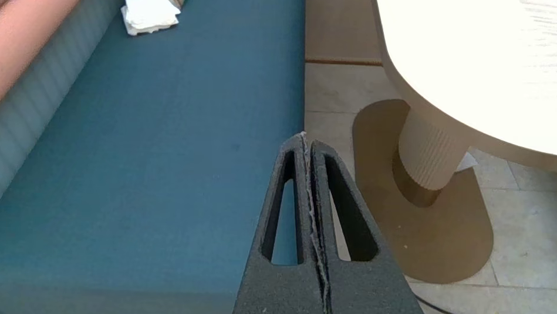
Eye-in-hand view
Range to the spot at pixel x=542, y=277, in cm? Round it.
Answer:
103 cm.
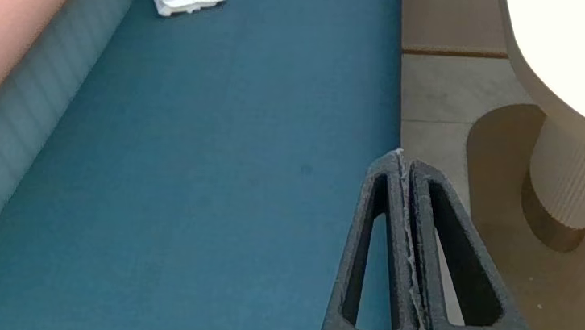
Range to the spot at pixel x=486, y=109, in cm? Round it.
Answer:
139 cm.
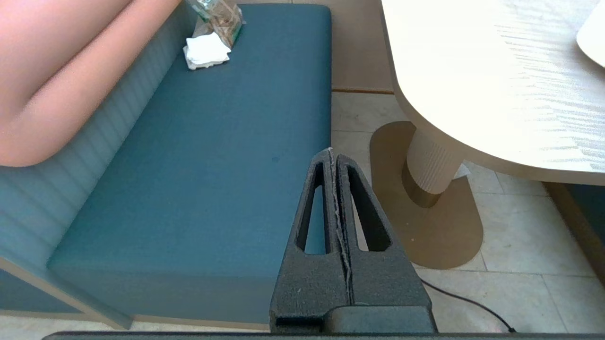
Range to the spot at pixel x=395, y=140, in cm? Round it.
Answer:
135 cm.
